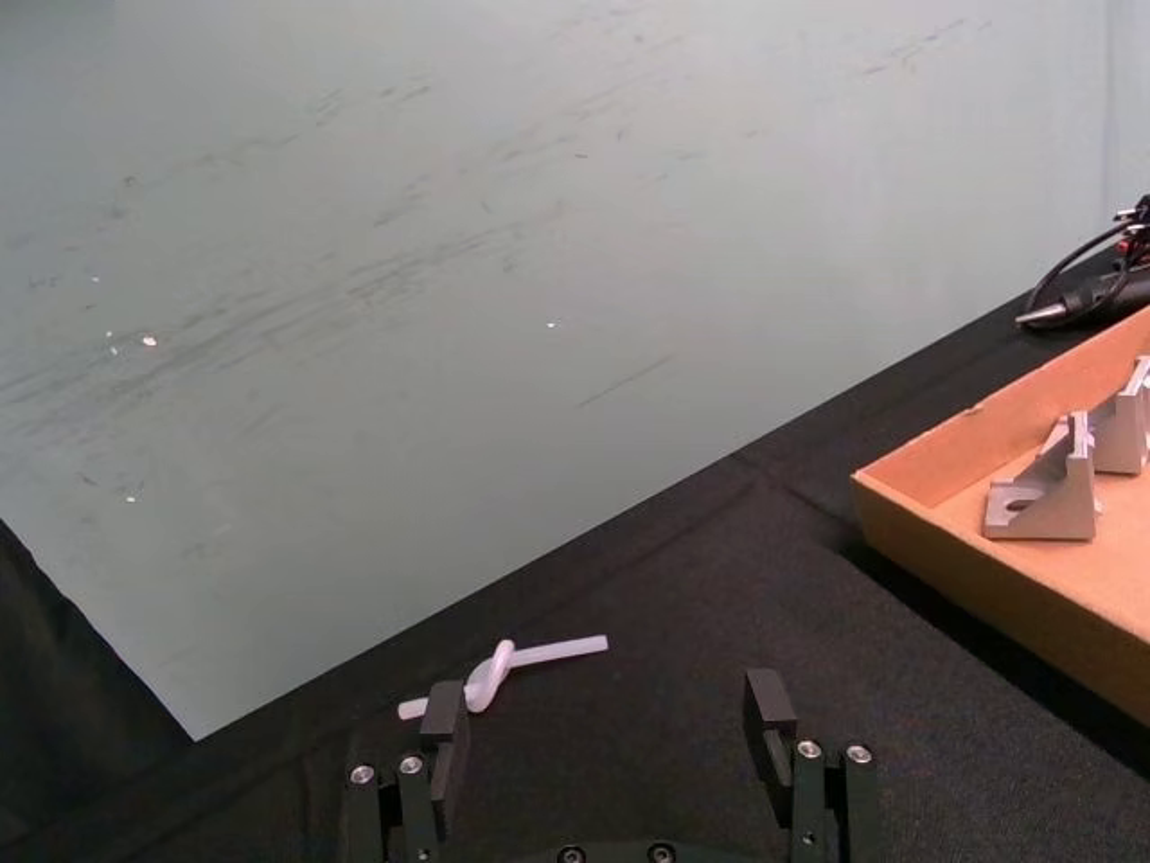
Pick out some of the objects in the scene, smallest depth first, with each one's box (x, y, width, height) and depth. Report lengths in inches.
cardboard box: [852, 309, 298, 416]; 8.4 in
gray metal bracket: [983, 412, 113, 127]; 11.1 in

